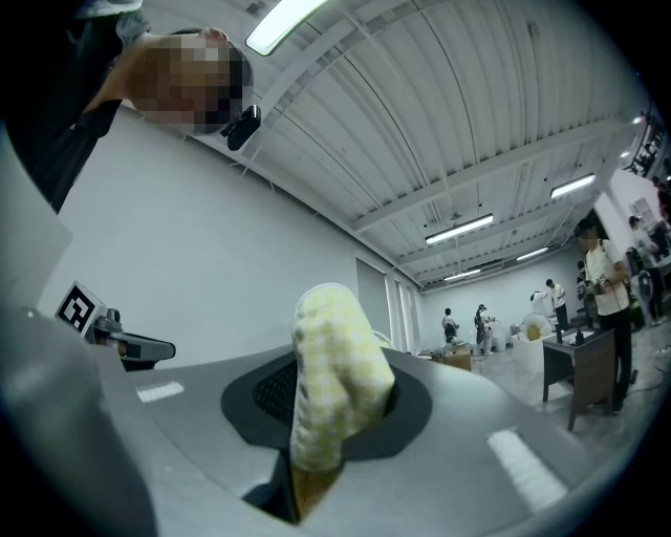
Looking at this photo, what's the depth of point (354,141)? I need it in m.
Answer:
Somewhere near 1.364 meters.
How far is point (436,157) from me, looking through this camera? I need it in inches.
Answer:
Estimated at 56.8 inches.
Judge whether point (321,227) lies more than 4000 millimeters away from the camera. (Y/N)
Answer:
N
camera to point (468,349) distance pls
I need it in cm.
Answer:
I'd estimate 269.8 centimeters.
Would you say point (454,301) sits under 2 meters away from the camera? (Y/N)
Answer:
N
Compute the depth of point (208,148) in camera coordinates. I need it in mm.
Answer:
Roughly 1163 millimeters from the viewpoint.
